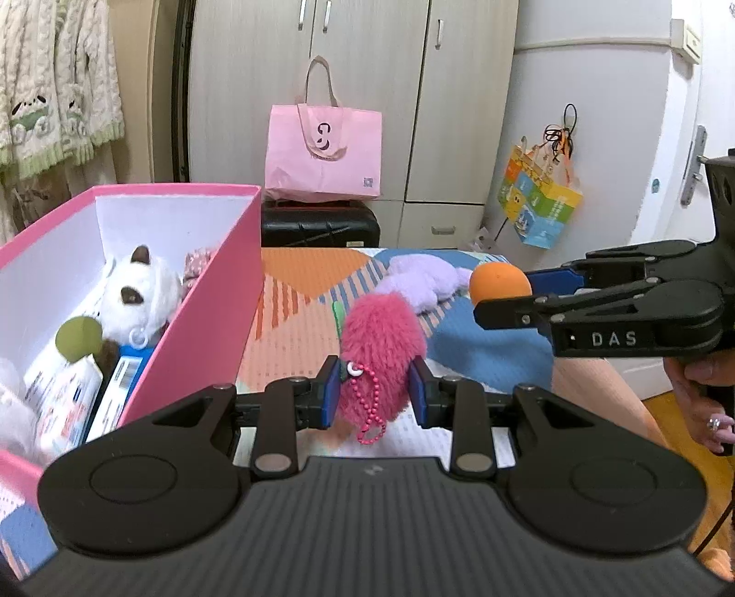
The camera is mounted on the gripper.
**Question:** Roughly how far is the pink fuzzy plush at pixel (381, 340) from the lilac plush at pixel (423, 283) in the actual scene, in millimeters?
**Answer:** 193 millimeters

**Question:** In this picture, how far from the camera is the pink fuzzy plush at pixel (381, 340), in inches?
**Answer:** 5.7 inches

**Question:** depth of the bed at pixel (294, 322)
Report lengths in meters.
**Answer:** 0.308 meters

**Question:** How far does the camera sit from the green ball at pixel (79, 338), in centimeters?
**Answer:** 19.6 centimeters

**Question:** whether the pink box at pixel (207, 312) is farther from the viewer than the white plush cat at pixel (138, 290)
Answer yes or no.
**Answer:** No

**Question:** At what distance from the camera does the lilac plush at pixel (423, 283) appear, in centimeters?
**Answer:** 33.0 centimeters

